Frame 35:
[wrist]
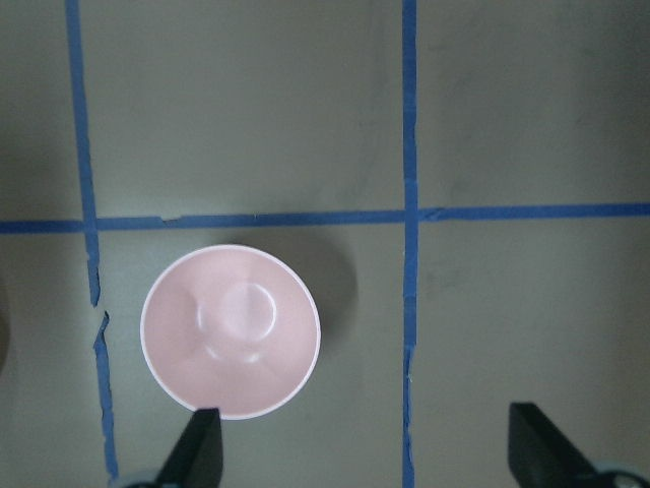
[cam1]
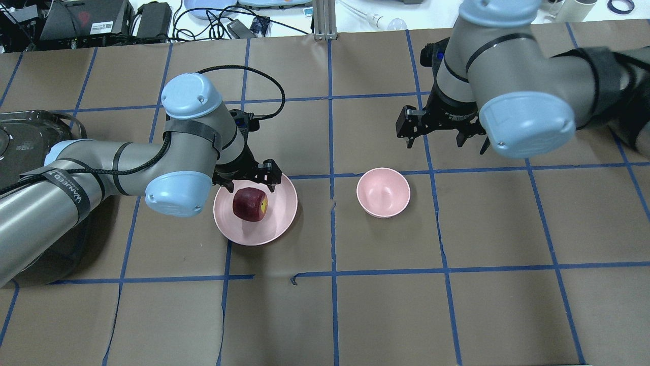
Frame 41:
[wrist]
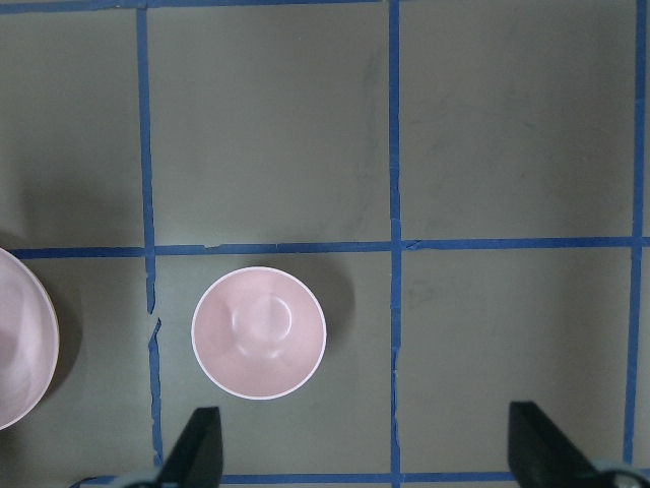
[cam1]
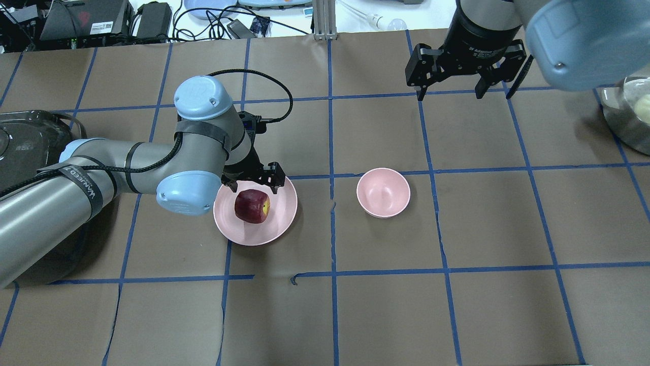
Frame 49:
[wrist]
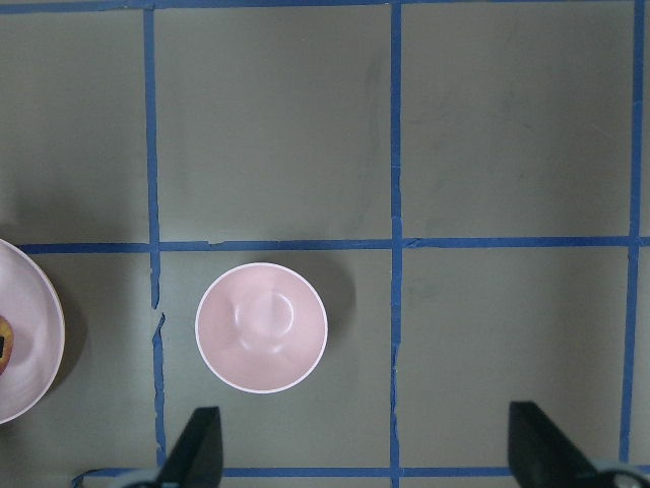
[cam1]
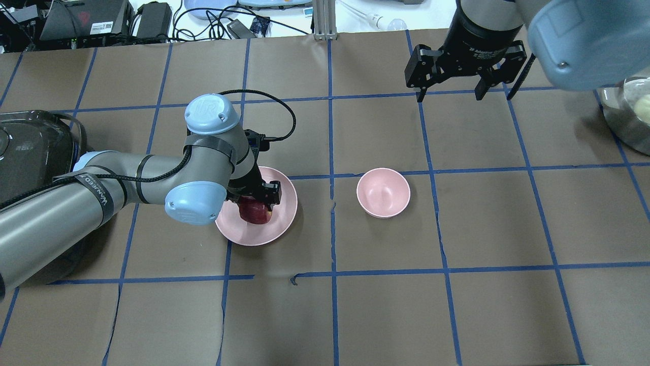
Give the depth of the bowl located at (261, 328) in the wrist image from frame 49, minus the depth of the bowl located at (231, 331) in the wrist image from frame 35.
0.112 m.
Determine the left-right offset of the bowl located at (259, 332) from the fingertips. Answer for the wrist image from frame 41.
Left by 0.081 m.
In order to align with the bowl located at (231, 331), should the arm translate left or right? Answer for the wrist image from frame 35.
Left.
